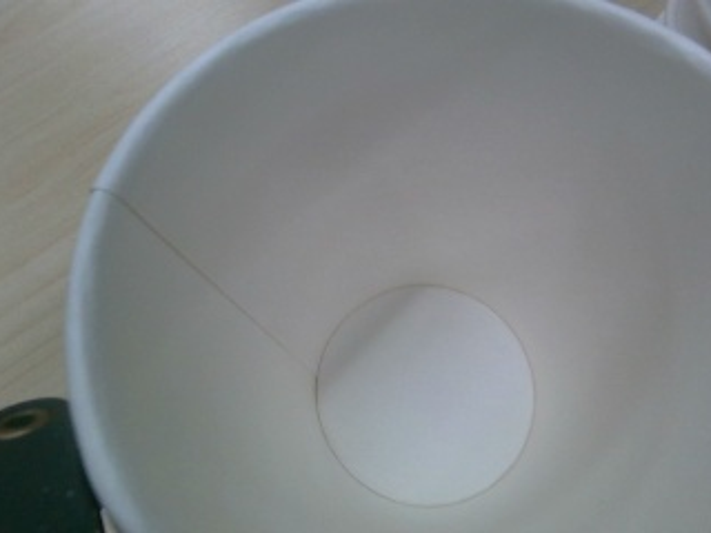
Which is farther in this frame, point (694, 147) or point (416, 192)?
point (416, 192)

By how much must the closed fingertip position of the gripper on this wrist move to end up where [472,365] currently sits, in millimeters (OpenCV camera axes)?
(13, 18, 11)

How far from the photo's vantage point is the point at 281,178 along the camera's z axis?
0.288ft

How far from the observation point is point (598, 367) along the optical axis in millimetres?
93

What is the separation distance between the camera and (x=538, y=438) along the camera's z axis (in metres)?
0.10

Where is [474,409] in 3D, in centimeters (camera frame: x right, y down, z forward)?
(3.0, 3.6, 11.8)

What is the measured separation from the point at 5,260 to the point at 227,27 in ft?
0.41

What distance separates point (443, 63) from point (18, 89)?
0.635 feet

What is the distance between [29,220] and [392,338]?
0.440 ft

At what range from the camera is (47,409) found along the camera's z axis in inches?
2.57

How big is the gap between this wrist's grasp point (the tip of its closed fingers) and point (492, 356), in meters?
0.03

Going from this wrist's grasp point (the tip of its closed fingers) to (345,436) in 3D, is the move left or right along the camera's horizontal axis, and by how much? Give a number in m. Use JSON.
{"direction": "left", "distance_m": 0.019}

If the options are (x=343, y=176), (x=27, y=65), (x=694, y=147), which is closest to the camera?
(x=694, y=147)

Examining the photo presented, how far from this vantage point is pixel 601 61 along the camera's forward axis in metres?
0.07

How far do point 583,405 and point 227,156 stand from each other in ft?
0.27

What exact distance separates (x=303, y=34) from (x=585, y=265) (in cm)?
6.7

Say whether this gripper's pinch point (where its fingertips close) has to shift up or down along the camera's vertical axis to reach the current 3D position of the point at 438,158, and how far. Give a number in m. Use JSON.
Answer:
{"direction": "up", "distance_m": 0.029}

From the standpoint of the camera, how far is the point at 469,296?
5.21 inches

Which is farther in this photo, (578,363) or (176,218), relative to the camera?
(578,363)

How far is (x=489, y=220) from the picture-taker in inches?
4.13

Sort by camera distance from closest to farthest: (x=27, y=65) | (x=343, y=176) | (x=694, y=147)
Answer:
1. (x=694, y=147)
2. (x=343, y=176)
3. (x=27, y=65)

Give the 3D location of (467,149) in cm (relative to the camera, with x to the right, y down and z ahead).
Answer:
(2.2, -2.2, 9.2)

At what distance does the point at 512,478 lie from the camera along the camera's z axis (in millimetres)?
103

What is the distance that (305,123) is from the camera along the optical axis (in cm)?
8.3

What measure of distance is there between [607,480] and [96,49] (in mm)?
235

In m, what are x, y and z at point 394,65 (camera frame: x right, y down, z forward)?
(0.007, -0.033, 0.080)

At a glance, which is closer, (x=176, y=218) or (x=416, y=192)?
(x=176, y=218)
